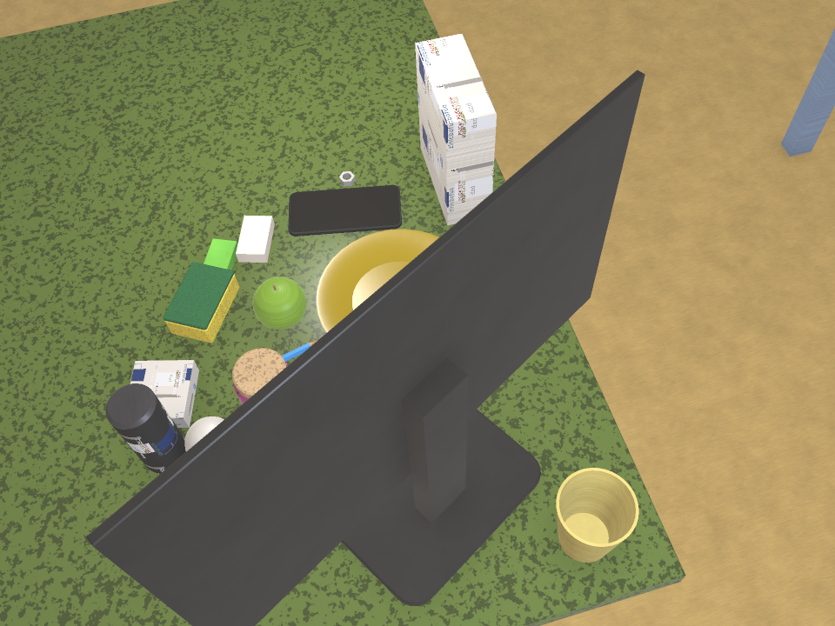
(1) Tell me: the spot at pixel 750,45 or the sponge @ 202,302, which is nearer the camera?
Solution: the sponge @ 202,302
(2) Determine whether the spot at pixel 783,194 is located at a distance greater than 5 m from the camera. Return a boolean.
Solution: false
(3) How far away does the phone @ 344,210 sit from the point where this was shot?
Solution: 1.153 m
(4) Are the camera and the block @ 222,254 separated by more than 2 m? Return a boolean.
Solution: false
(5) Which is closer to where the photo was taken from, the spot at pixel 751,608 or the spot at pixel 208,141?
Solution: the spot at pixel 208,141
